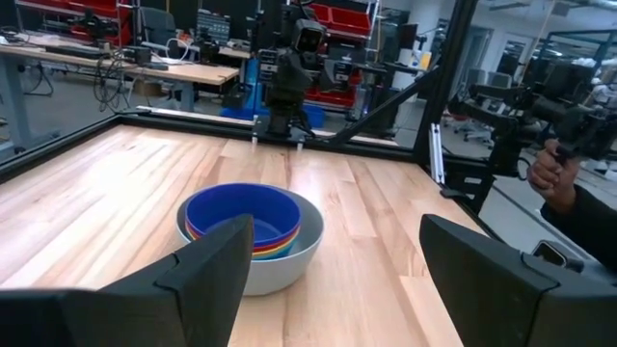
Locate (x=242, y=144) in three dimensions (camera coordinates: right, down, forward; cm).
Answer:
(-15.8, -7.4, 72.0)

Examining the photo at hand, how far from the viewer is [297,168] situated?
64.4 cm

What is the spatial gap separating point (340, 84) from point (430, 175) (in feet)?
1.03

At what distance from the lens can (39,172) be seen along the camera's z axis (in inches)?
18.15

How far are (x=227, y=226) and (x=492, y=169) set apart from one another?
890 millimetres

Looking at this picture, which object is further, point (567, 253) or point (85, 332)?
point (567, 253)

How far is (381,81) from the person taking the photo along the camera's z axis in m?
3.66

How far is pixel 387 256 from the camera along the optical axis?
413 millimetres

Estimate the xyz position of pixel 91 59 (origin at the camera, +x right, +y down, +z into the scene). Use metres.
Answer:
(-1.311, -0.697, 1.840)

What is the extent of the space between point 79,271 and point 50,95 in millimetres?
4061

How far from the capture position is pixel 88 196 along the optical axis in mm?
425

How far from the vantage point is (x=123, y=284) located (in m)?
0.06

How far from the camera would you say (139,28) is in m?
3.18

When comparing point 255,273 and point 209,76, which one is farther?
point 209,76

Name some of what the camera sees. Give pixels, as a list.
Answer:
- controller (580, 134)

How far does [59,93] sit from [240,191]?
424.4 centimetres

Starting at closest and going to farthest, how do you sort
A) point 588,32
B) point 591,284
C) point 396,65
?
point 591,284
point 396,65
point 588,32

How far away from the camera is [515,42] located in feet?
14.27
